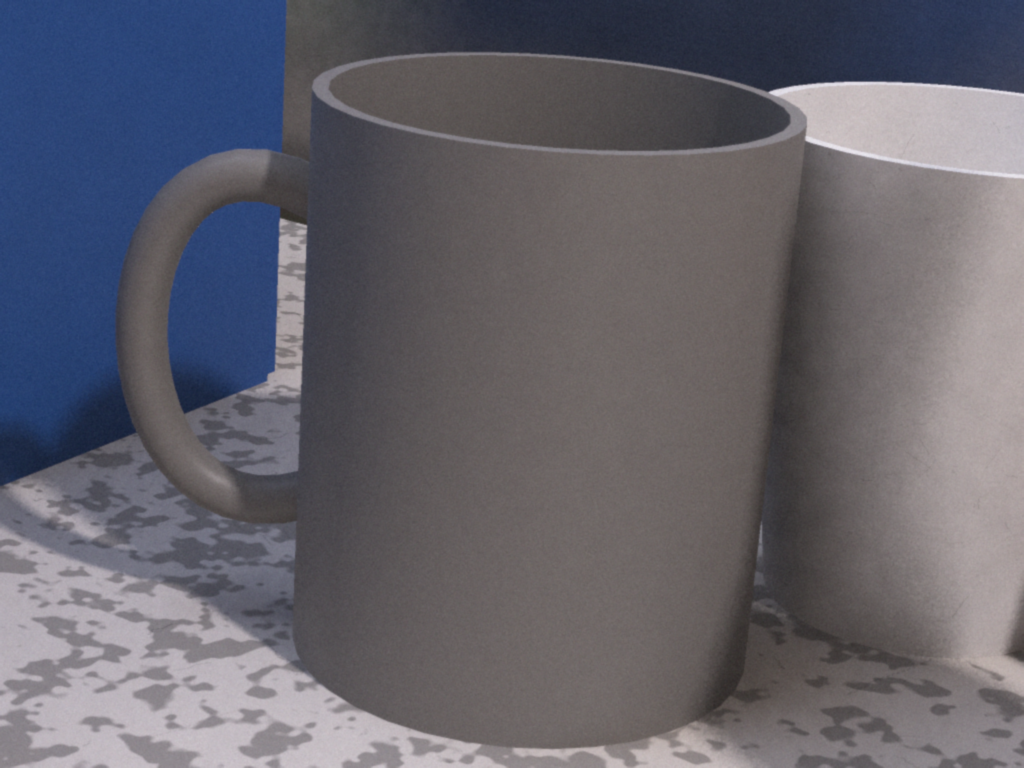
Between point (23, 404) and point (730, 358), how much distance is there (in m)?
0.186

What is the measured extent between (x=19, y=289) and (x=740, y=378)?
18.0 centimetres

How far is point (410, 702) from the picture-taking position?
1.232 ft

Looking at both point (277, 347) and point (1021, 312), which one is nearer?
point (1021, 312)

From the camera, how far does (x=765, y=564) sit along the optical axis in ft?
1.461

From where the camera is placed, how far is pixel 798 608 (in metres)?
0.432

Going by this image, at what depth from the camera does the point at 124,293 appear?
1.287ft

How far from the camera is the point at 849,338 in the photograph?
39.9 cm

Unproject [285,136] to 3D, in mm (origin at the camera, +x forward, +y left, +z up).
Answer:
(770, 85, 93)

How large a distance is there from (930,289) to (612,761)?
10.6 cm

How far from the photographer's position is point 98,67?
46.8cm

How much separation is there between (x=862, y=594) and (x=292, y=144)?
15.94 inches

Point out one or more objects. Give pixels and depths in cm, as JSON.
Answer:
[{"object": "mug", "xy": [510, 385], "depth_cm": 35.1}]

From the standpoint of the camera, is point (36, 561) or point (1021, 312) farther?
point (36, 561)

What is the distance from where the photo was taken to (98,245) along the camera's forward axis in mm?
482

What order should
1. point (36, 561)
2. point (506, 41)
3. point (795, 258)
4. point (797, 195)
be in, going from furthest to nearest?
point (506, 41) > point (36, 561) > point (795, 258) > point (797, 195)

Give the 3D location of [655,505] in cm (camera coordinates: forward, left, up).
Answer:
(36.3, -2.5, -2.1)

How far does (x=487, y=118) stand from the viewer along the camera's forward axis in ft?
1.387
